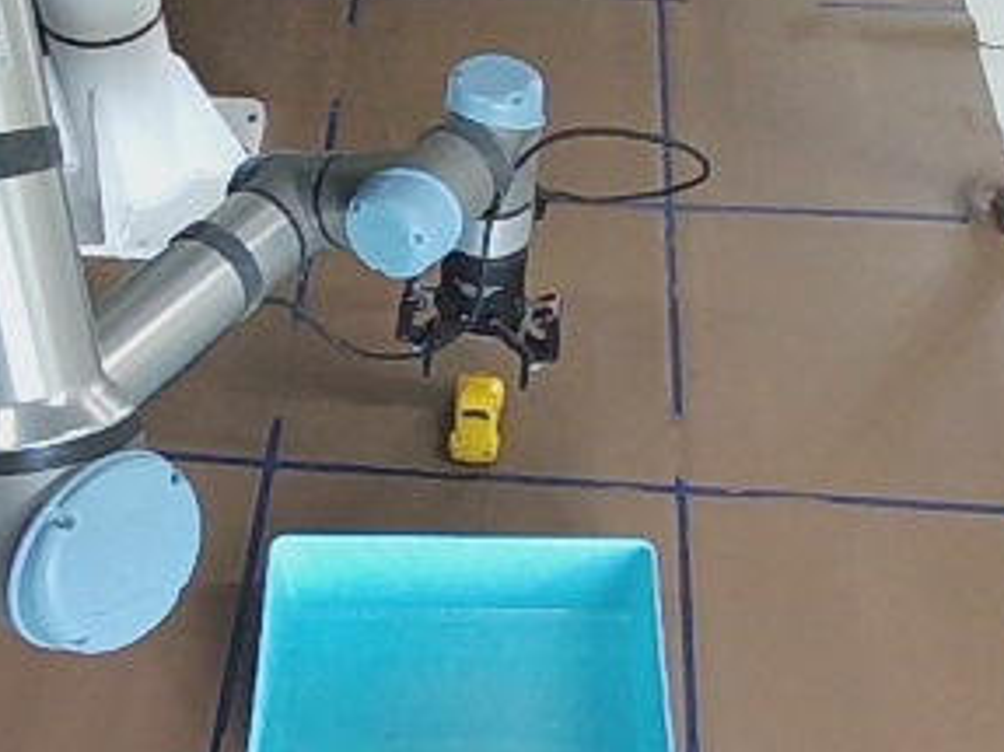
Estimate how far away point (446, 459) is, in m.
1.26
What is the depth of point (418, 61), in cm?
162.3
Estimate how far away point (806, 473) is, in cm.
125.3
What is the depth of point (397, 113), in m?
1.56
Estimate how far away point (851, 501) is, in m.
1.23
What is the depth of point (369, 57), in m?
1.62
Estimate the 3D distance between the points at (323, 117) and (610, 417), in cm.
55.9
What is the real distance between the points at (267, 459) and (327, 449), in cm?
5.9
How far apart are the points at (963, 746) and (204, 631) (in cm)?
65.9
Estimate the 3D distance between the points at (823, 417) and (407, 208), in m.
0.57
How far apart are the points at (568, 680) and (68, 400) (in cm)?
56.4
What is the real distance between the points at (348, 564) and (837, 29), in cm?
103.5
